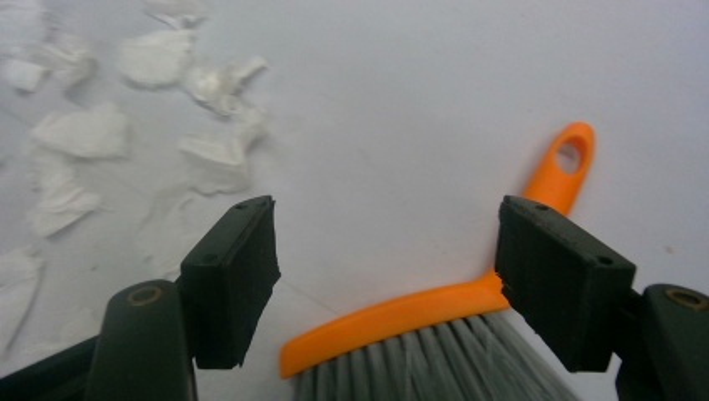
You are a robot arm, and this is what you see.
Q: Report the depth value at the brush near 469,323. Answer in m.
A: 0.168 m.
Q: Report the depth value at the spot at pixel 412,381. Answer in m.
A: 0.157 m.
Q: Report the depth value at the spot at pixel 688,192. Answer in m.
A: 0.198 m.
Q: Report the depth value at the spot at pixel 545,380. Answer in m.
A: 0.163 m.
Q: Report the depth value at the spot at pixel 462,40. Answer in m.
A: 0.238 m.
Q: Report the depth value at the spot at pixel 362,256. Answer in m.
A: 0.195 m.
